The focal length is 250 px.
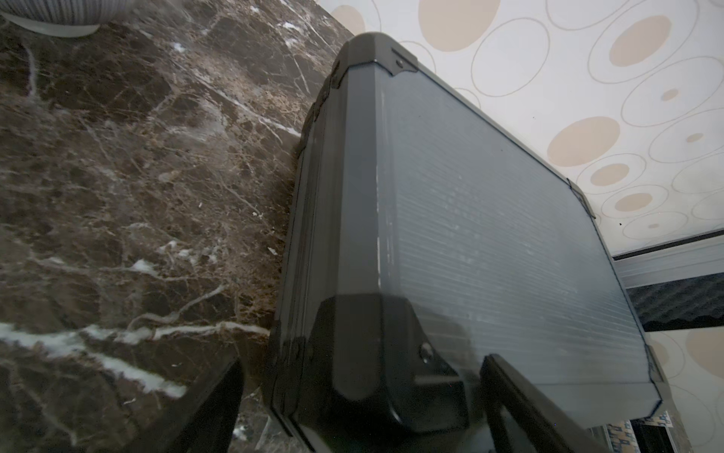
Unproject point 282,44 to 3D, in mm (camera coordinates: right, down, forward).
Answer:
(-80, -176, 263)

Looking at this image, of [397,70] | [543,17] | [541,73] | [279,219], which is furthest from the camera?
[541,73]

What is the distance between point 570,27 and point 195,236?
0.504 metres

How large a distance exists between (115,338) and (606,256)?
0.398m

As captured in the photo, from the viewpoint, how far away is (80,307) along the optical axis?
0.119 meters

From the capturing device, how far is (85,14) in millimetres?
132

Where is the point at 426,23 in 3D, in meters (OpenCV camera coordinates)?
(0.097, -0.272, 0.363)

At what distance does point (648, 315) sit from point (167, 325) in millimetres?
603

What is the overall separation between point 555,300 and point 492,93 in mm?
379

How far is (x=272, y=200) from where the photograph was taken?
19.2cm

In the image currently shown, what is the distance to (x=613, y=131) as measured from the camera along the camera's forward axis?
445 millimetres

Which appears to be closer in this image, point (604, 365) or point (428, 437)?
point (428, 437)

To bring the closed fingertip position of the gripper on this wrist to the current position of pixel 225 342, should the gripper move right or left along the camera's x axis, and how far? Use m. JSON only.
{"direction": "left", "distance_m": 0.076}

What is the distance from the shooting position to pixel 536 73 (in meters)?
0.393

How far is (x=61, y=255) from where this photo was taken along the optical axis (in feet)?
0.400

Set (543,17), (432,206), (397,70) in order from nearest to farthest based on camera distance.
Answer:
(432,206) → (397,70) → (543,17)

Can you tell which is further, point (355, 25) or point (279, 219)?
point (355, 25)

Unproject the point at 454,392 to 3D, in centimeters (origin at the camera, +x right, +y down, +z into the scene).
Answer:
(3.1, 5.1, 8.3)

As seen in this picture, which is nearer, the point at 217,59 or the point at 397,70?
the point at 397,70

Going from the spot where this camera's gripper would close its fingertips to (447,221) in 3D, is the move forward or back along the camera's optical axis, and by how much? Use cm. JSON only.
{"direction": "forward", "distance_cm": 3.2}

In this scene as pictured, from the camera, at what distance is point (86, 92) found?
0.152 m

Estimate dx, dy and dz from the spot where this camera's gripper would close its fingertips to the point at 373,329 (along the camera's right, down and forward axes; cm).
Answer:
(0.4, -2.1, -1.8)

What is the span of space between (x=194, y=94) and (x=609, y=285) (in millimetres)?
387

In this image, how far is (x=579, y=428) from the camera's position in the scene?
2.44 inches

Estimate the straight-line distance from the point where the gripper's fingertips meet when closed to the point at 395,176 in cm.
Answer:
7.7

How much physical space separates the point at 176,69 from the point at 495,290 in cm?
25.6

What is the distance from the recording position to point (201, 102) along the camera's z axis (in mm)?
190
